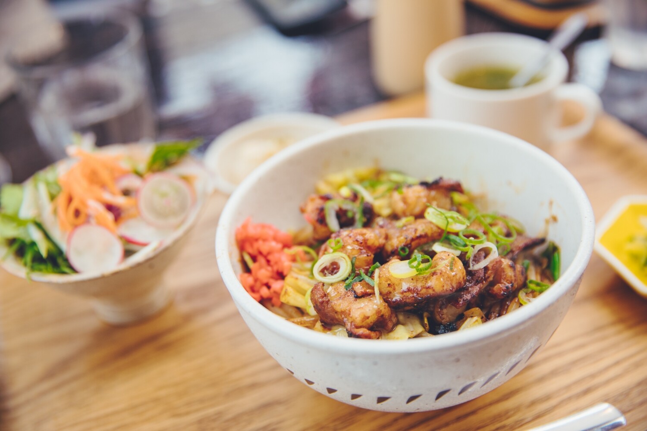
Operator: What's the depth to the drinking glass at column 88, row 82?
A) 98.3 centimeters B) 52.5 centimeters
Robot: B) 52.5 centimeters
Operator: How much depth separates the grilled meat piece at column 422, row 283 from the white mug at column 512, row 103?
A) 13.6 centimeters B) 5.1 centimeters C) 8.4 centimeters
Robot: A) 13.6 centimeters
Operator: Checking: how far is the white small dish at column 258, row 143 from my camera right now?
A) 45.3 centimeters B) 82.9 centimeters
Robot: A) 45.3 centimeters
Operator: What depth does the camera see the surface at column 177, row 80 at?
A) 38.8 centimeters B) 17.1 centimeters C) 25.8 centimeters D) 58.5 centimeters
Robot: D) 58.5 centimeters
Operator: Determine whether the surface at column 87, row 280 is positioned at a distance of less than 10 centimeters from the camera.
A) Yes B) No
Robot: B) No
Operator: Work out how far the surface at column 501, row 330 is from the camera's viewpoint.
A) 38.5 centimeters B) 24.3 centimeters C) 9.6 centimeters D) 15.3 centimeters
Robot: B) 24.3 centimeters
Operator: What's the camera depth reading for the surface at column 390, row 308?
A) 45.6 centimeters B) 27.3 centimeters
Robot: B) 27.3 centimeters
